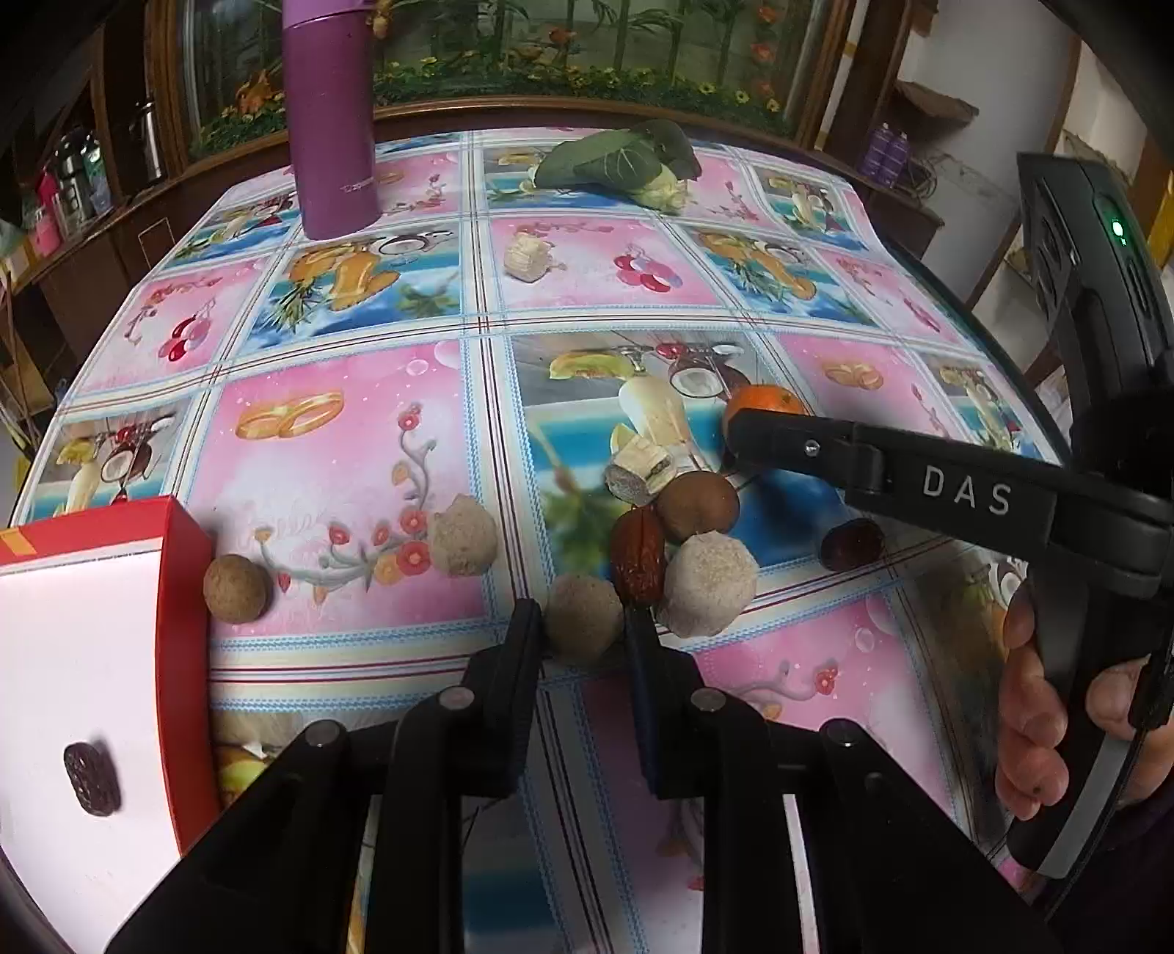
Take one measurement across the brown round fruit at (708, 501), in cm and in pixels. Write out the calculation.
Physical span ≈ 2.6 cm
Edge pixels: (657, 513), (737, 495)
Apparent span = √((737 − 657)² + (513 − 495)²) = 82 px
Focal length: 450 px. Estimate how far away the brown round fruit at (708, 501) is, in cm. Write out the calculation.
Depth = focal length × physical span / apparent span = 450 × 2.6 / 82 = 14.3 cm
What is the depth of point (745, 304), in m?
0.241
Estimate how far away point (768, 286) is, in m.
0.264
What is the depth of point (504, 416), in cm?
17.0
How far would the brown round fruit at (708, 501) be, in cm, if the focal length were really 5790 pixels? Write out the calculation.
Depth = focal length × physical span / apparent span = 5790 × 2.6 / 82 = 183.6 cm
